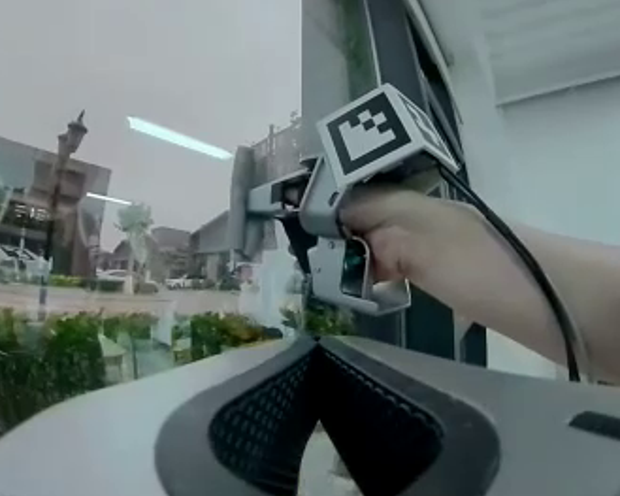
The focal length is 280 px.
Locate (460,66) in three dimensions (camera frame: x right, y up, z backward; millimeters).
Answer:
(943, 1085, -1406)

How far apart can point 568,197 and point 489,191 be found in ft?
4.069

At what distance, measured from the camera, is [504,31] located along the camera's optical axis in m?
1.380

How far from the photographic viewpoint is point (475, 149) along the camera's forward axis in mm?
1392

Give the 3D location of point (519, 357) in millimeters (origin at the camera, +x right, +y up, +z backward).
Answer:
(1074, -601, -1275)

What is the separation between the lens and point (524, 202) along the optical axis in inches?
79.53

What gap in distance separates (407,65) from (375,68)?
10.2cm

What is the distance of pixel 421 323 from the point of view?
616 mm

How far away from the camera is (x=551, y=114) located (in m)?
1.822

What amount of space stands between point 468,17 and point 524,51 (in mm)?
870

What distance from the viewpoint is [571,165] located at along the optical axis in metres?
1.789

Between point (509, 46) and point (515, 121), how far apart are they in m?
0.701

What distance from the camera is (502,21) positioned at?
1.310 meters

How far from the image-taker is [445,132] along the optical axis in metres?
1.057

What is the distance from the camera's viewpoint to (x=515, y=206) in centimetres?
129.7

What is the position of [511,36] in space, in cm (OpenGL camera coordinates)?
(145.9, 144.1, -142.0)
